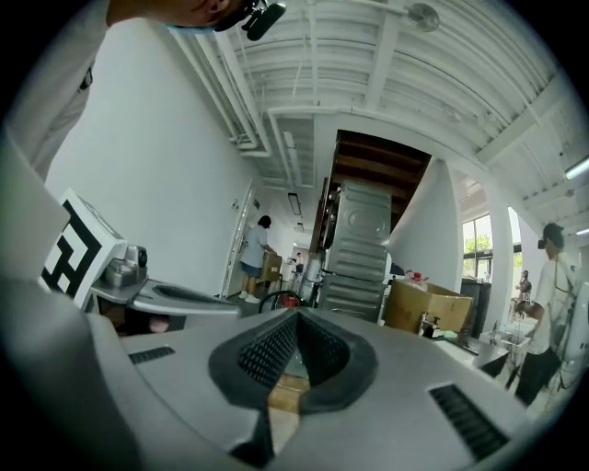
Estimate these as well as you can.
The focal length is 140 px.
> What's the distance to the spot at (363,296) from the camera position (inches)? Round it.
The depth is 39 in.
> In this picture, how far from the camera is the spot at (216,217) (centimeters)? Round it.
It's 170 cm away.
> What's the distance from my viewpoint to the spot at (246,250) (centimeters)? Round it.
About 234 cm from the camera.
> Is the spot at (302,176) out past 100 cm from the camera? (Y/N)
Y
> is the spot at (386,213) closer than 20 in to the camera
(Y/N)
N
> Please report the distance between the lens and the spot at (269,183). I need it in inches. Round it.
Somewhere near 110 in.
